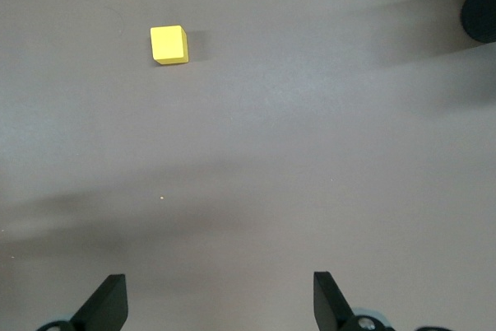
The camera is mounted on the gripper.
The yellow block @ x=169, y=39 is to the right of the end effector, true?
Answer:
no
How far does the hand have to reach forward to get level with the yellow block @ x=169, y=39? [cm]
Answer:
Something like 36.3 centimeters.
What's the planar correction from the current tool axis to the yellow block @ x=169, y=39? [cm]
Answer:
Move the gripper 10.0 centimeters to the left and 21.2 centimeters up.
